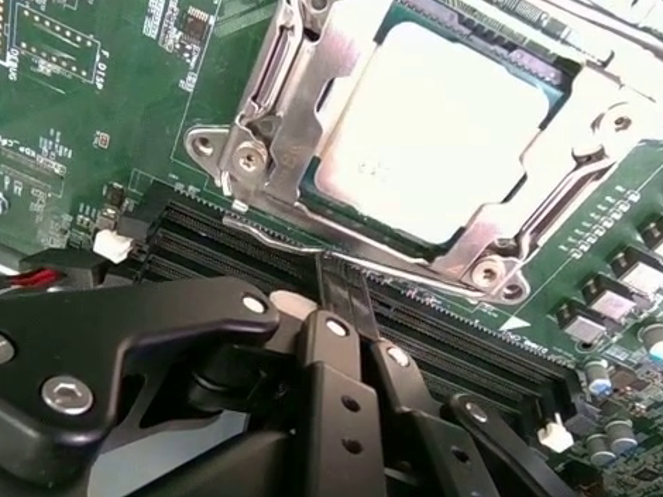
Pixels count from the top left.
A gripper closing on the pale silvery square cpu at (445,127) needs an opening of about 4.4 centimeters.
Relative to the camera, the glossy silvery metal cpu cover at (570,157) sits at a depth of 12.5 centimeters.
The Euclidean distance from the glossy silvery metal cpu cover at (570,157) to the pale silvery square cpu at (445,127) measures 3.0 centimeters.
